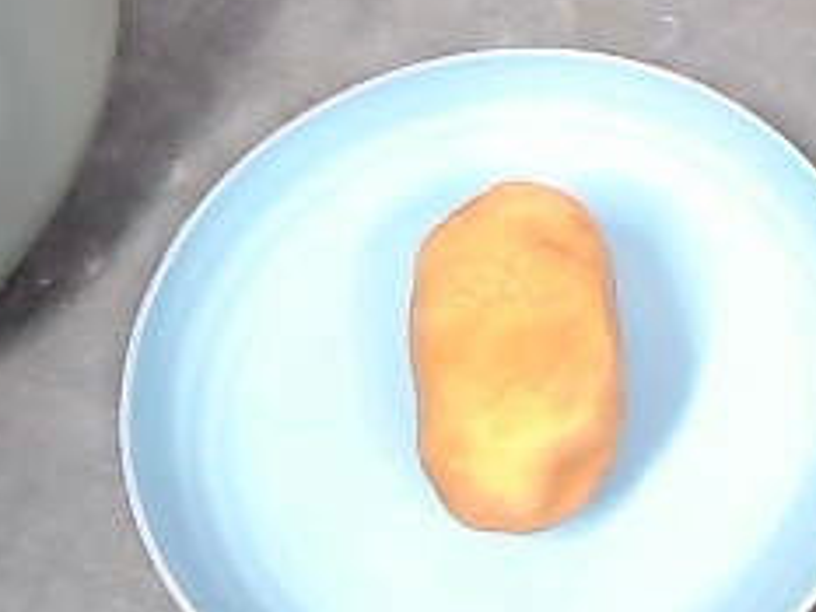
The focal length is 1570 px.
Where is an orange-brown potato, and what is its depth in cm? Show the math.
Location: (516, 337)
Endpoints: (516, 183), (516, 529)
Apparent size = 529 - 183 = 346 px
Real size ~ 8.7 cm
Depth = focal length * real size / apparent size = 1570 * 8.7 / 346 = 39.5 cm
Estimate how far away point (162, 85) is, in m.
0.477
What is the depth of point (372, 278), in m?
0.438
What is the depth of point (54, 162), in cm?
42.3
